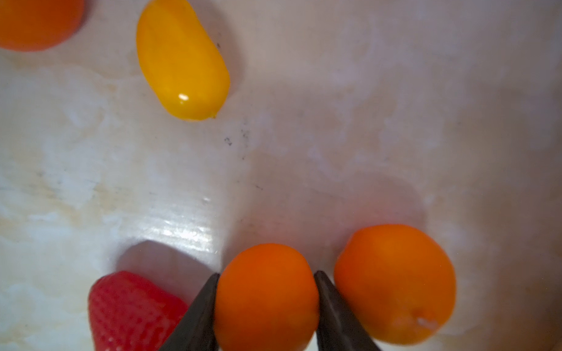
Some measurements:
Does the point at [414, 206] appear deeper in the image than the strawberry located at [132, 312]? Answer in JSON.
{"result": true}
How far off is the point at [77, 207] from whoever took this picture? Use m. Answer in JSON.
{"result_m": 0.087}
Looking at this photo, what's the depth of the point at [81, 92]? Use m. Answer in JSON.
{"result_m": 0.077}
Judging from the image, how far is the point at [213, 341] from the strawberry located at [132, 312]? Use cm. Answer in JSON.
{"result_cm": 3.3}
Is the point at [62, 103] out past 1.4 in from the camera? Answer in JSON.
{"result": true}
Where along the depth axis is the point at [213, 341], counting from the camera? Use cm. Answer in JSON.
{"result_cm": 7.7}
